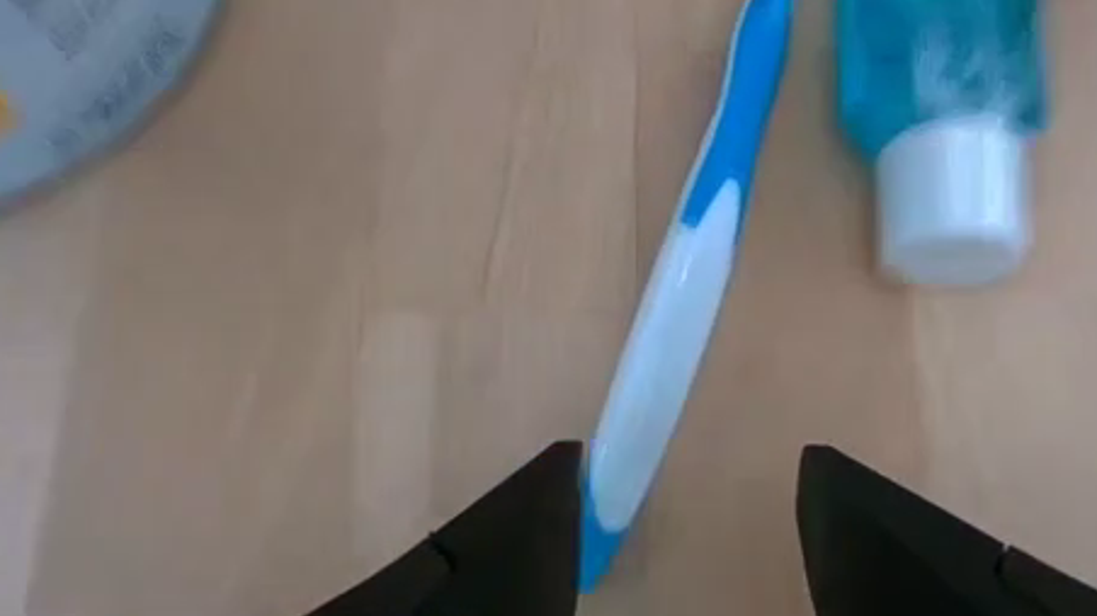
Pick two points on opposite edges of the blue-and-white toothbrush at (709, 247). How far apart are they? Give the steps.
Real size ≈ 1.2 cm
Edge pixels: (668, 233), (737, 257)
Size in the image = √((737 - 668)² + (257 - 233)²) = 73 px
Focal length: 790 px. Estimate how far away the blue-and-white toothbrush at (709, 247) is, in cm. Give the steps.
Depth = focal length · real size / size in the image = 790 · 1.2 / 73 = 13.0 cm
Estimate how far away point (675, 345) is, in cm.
12.4
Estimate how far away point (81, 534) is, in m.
0.12
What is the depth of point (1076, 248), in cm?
14.2
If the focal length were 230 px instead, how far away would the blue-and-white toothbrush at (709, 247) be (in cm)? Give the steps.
Depth = focal length · real size / size in the image = 230 · 1.2 / 73 = 3.8 cm
